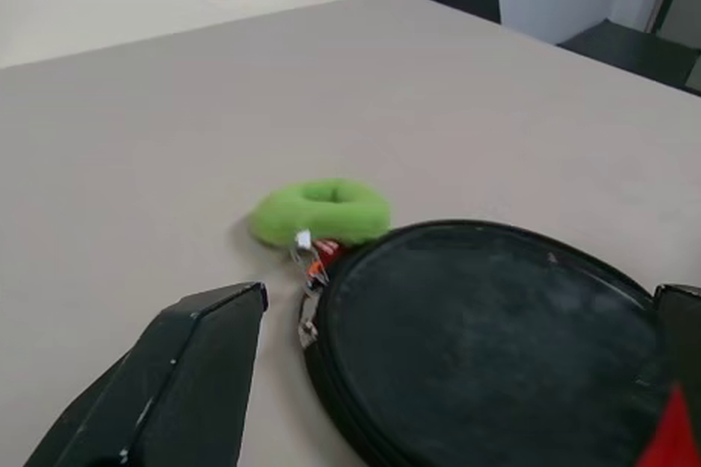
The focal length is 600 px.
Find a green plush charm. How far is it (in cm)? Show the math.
Position in the image: (342, 211)
Edge pixels: (250, 215), (389, 209)
Size in the image = √((389 - 250)² + (215 - 209)²) = 139 px
Actual size ≈ 7.0 cm
Depth = focal length · actual size / size in the image = 600 · 7.0 / 139 = 30.2 cm
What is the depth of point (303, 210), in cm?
29.4
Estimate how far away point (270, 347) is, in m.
0.258
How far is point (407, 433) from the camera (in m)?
0.219
